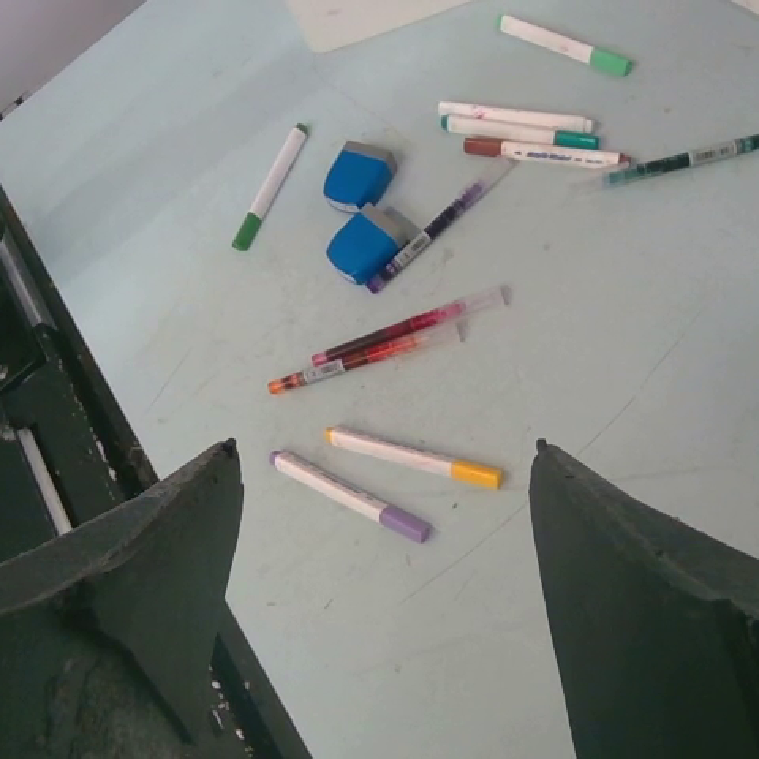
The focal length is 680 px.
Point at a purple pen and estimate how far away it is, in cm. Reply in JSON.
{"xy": [476, 190], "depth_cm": 50.5}
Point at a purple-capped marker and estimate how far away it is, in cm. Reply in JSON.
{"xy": [388, 514], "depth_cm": 42.9}
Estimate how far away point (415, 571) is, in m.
0.421
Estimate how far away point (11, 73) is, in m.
0.784
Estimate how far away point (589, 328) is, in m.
0.444
